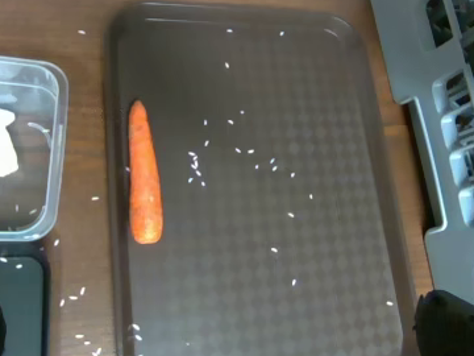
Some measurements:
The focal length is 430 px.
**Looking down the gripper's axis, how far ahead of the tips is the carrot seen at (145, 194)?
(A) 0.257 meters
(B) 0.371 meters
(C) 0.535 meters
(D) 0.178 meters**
(A) 0.257 meters

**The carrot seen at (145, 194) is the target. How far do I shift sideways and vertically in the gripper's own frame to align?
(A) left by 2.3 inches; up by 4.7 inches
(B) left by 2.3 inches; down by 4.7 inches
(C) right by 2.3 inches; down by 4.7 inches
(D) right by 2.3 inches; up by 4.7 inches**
(B) left by 2.3 inches; down by 4.7 inches

